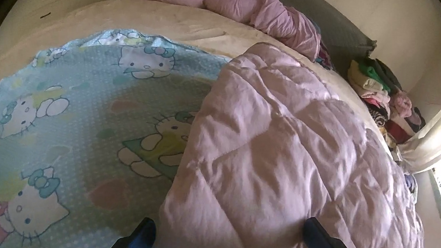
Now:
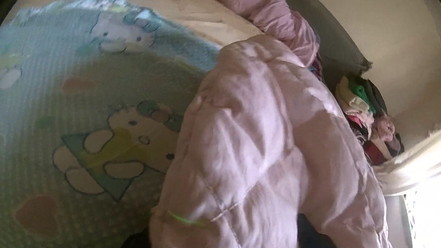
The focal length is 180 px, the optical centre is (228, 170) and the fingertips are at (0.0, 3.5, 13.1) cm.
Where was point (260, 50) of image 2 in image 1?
[255, 61]
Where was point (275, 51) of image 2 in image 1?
[270, 58]
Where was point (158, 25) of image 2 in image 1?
[174, 51]
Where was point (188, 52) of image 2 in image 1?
[204, 69]
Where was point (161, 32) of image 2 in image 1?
[178, 56]
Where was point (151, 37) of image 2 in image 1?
[171, 61]
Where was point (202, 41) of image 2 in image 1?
[213, 57]
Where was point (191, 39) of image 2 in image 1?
[204, 57]
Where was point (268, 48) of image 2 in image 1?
[263, 57]
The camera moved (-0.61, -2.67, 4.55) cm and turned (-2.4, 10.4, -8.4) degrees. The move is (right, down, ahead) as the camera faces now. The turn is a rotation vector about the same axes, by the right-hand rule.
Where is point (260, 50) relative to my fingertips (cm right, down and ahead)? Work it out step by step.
In image 1: (255, 61)
Lens distortion: too large to triangulate
Estimated depth ≈ 13.6 cm
Right of the camera ≈ 2.9 cm
Down from the camera ≈ -11.0 cm
From the fingertips = (right, down, depth) - fingertips = (2.9, -11.0, 13.6) - (0.0, 3.5, 13.1) = (2.9, -14.5, 0.5) cm
Between the fingers? no
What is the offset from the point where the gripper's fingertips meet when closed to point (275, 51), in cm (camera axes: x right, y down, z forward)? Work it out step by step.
In image 1: (270, 58)
Lens distortion: too large to triangulate
Estimated depth ≈ 14.5 cm
Right of the camera ≈ 4.7 cm
Down from the camera ≈ -11.7 cm
From the fingertips = (right, down, depth) - fingertips = (4.7, -11.7, 14.5) - (0.0, 3.5, 13.1) = (4.7, -15.2, 1.4) cm
Between the fingers? no
